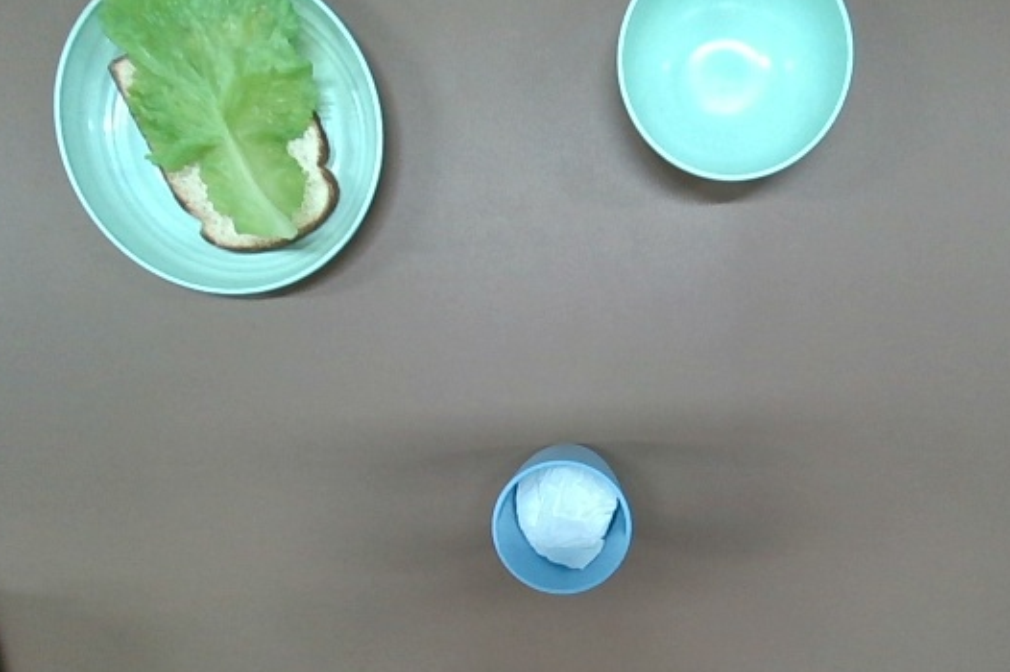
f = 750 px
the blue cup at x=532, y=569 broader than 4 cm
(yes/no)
yes
